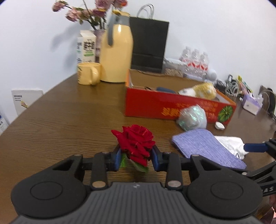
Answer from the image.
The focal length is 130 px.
From the camera, how far is the spot at pixel <189, 13>?
A. 55.2cm B. 36.6cm
A
Straight-line distance, the brown table @ <68, 120> to the yellow mug @ <87, 73>?
A. 38.9cm B. 25.1cm
B
The yellow jug @ <117, 57> to the black paper bag @ <148, 44>, how far?
A. 37.1cm B. 11.7cm C. 20.8cm D. 66.1cm
C
what is distance between the red rose @ <136, 142> and the milk carton @ <86, 46>
A. 33.0cm B. 55.4cm C. 93.2cm D. 19.6cm
B
I'm checking: the brown table @ <68, 120> further than 20cm from the camera?
A. Yes B. No
A
depth check: the red rose @ <136, 142> vs the yellow jug @ <117, 57>, which is farther
A. the red rose B. the yellow jug
B
